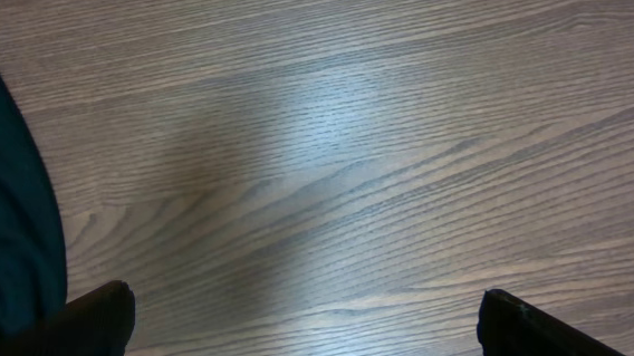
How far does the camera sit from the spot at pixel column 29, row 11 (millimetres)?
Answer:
Approximately 279 mm.
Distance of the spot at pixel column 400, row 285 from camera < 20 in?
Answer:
Yes.
